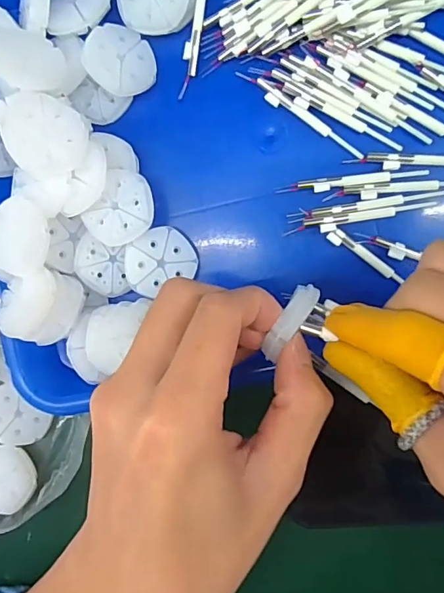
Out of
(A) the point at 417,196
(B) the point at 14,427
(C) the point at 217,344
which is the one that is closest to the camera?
(C) the point at 217,344

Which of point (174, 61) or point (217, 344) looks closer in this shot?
point (217, 344)

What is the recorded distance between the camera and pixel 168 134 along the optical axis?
0.259 m

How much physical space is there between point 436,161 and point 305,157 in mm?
66

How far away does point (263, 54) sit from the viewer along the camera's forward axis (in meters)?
0.242

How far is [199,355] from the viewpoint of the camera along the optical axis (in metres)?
0.159

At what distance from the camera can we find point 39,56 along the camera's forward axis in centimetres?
23.6

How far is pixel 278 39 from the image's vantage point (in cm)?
23.9

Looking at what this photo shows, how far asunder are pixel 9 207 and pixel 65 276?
0.044 m

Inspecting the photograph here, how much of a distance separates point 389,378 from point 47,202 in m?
0.175

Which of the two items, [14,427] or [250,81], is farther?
[14,427]

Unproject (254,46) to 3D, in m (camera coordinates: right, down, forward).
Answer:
(0.017, -0.130, 0.240)

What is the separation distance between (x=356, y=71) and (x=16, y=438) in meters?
0.279

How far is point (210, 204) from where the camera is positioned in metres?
0.260

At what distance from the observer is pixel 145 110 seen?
25.9 centimetres

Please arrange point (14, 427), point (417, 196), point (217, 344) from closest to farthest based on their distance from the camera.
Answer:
point (217, 344)
point (417, 196)
point (14, 427)

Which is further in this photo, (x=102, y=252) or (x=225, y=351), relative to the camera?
(x=102, y=252)

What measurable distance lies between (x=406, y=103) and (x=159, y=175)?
0.444ft

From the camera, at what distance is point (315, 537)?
0.282 metres

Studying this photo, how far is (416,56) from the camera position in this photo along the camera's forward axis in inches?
9.31

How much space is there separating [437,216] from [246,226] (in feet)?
0.328

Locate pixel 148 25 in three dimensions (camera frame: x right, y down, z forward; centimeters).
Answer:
(-3.9, -14.3, 24.2)

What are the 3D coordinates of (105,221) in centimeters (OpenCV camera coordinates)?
(-6.0, -3.9, 23.9)
